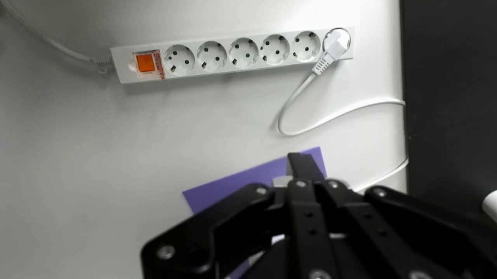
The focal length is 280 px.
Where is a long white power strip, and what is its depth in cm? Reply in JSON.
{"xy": [169, 60], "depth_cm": 39.4}
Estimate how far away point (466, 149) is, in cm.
53.6
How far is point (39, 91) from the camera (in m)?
0.41
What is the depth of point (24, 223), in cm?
50.5
